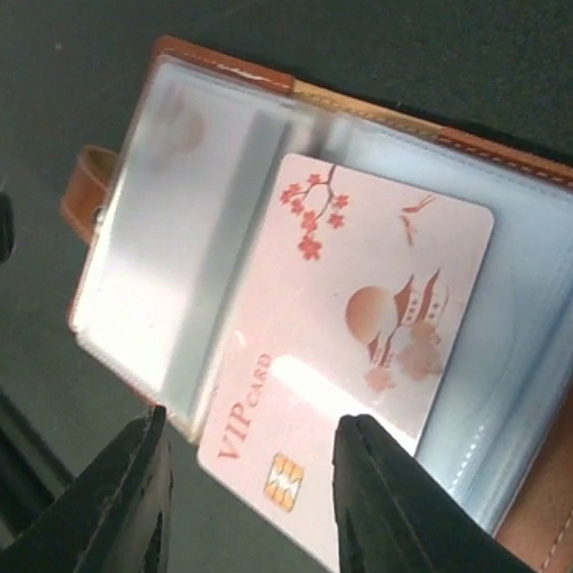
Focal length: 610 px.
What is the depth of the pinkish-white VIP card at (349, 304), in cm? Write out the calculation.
Real size ~ 8.5 cm
Edges: (272, 520), (393, 182)
Apparent size = sqrt((393 - 272)**2 + (520 - 182)**2) = 359 px
Distance = focal length * real size / apparent size = 610 * 8.5 / 359 = 14.4 cm
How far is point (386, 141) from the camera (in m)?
0.135
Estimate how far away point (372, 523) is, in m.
0.076
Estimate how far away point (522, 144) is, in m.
0.124
